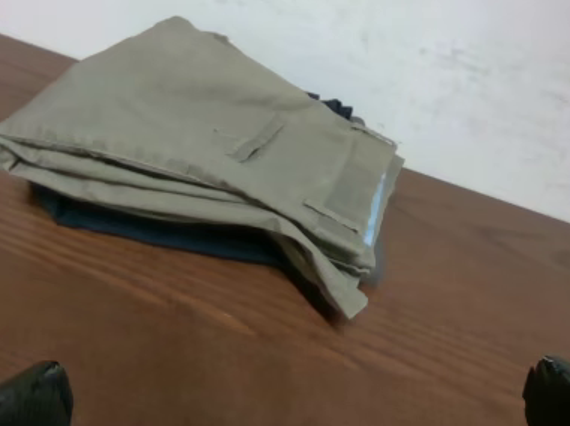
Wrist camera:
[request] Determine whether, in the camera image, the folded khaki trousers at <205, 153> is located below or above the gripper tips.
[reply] above
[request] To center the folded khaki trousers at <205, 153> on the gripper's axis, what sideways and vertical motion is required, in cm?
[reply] left: 6.5, then down: 4.0
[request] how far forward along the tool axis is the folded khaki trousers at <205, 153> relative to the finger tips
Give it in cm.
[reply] 25.3
